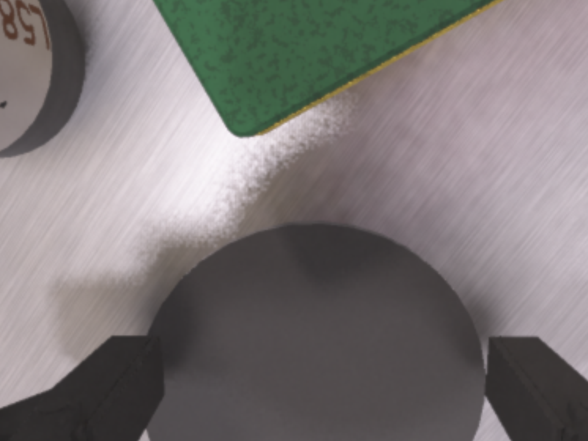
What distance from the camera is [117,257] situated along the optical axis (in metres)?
0.128

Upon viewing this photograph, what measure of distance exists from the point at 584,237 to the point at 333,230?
2.44 inches

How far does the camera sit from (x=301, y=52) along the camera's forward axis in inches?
3.47

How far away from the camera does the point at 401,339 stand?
0.125 metres

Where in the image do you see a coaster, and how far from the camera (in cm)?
[316, 380], 12.7 cm

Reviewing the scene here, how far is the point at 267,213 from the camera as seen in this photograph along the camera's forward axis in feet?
0.408

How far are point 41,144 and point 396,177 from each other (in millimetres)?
82

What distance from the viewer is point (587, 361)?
0.128 metres

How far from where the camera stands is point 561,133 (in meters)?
0.118

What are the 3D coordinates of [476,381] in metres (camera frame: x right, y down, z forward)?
(0.046, 0.040, 0.126)

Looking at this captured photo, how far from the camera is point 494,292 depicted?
126 millimetres

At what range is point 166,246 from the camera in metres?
0.127

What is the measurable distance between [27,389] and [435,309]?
0.105 meters

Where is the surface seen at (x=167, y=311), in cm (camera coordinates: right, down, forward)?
(-3.0, 2.2, 12.6)

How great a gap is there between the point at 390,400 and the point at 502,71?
0.084m
